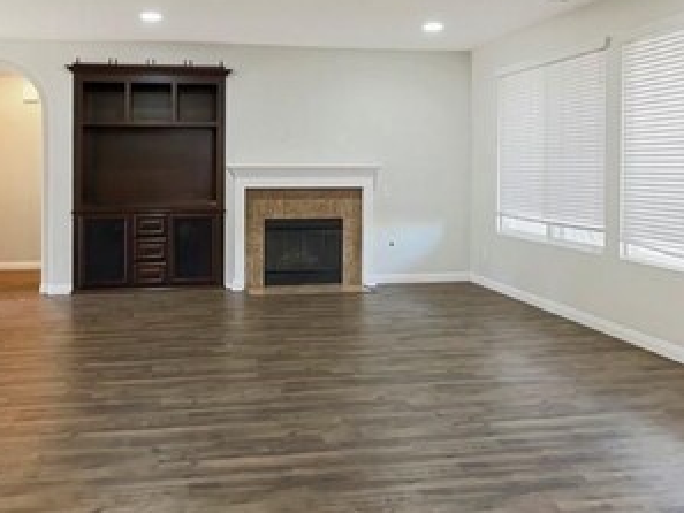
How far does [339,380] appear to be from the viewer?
4.79 m

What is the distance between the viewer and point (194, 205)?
27.8 ft

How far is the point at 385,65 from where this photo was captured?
897 cm

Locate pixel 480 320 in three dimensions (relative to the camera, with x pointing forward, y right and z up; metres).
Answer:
(6.81, 1.17, -0.56)

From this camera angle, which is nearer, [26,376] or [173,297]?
[26,376]

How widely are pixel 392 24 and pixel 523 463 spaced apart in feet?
16.1

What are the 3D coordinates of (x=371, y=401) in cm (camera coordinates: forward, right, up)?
(437, 16, -81)

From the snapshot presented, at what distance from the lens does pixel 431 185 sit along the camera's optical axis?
30.2ft

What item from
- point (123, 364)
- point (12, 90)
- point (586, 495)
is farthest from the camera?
point (12, 90)

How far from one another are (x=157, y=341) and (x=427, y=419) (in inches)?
100

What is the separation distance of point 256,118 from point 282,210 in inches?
41.8

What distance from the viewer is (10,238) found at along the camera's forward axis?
10017 mm

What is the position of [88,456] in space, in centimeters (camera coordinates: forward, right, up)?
(342, -115, -90)

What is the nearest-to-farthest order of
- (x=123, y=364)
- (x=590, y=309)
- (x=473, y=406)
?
1. (x=473, y=406)
2. (x=123, y=364)
3. (x=590, y=309)

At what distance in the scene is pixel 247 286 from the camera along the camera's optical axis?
335 inches

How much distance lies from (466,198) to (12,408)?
20.7ft

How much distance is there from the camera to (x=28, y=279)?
9136mm

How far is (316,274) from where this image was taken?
8869 mm

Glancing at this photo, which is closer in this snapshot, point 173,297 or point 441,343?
point 441,343

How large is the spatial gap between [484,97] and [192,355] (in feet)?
16.1

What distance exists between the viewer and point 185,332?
20.2ft

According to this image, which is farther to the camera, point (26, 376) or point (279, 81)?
point (279, 81)

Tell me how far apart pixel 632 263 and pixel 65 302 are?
5.15 meters
